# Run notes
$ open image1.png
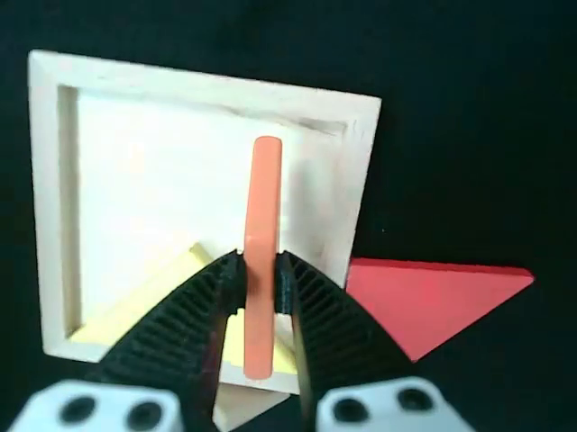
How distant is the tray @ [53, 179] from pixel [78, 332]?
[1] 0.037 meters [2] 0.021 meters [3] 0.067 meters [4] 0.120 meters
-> 3
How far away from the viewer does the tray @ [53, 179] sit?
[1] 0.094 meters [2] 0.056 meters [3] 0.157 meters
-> 3
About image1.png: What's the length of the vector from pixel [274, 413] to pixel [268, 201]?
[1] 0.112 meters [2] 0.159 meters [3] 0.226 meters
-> 1
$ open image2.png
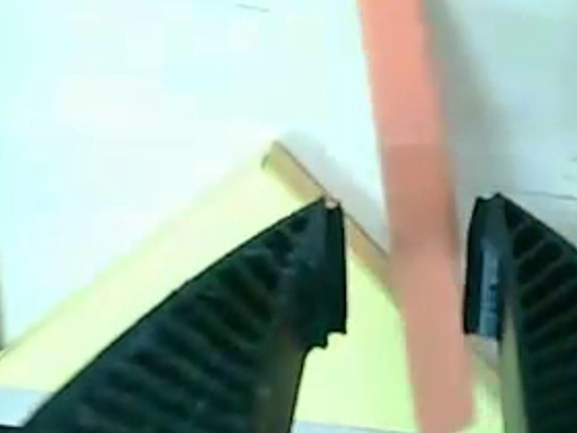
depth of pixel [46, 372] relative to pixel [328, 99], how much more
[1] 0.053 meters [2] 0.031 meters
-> 2
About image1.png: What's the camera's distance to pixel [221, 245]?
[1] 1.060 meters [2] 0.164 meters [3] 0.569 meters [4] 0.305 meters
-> 2
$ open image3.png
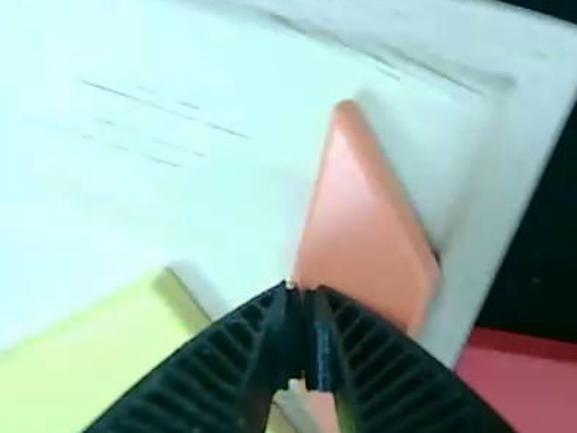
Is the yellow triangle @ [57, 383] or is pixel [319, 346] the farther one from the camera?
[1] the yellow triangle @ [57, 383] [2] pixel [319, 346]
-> 1
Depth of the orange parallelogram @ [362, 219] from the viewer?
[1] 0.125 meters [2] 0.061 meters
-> 1
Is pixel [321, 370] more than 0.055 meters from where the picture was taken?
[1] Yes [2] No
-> 1
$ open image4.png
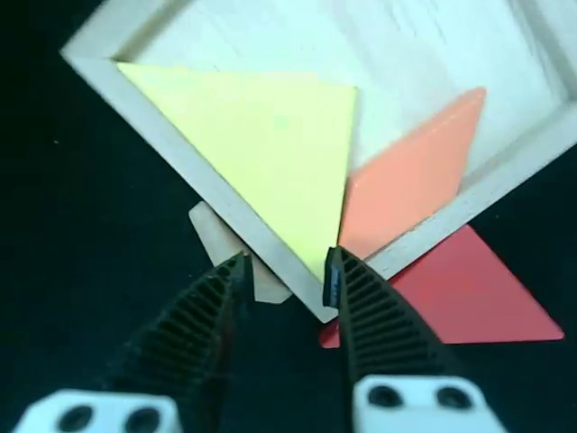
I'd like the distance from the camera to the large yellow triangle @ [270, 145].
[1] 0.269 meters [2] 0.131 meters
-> 2
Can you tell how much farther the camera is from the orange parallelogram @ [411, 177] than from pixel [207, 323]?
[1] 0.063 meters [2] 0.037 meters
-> 2
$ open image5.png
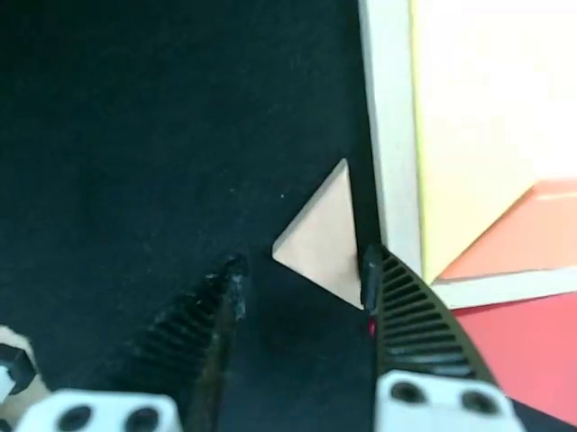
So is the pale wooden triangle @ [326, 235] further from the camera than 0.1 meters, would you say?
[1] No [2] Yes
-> 2
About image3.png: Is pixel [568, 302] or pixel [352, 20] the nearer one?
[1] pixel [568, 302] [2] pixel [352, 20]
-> 2
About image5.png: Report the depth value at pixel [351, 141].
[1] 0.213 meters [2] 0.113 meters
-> 2
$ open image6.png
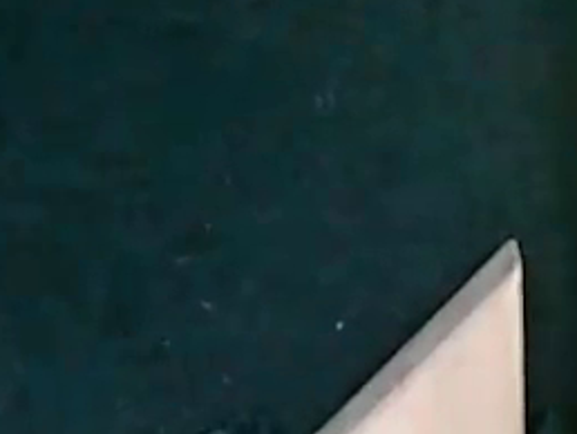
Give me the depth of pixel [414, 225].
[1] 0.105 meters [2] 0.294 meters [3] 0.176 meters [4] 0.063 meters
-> 1
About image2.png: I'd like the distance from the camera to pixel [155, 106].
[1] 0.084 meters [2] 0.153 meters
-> 2
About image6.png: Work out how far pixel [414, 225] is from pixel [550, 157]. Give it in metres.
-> 0.015 meters.
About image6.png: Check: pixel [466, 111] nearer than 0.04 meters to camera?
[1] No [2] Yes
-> 1
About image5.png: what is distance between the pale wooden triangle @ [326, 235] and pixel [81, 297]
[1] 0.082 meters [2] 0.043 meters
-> 1
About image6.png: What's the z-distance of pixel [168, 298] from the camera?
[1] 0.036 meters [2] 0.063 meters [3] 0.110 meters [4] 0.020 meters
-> 3
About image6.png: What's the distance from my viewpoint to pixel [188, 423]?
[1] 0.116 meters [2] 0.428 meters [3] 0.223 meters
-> 1
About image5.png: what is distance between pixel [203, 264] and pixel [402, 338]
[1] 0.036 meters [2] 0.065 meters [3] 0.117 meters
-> 2
